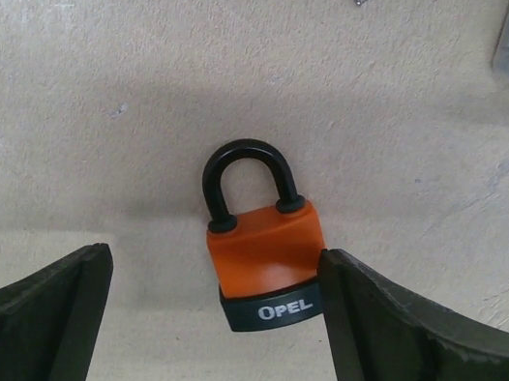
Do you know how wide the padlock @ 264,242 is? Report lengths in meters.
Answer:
around 0.042 m
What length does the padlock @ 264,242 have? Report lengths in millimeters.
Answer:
around 71 mm
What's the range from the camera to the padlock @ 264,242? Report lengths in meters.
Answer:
around 0.154 m
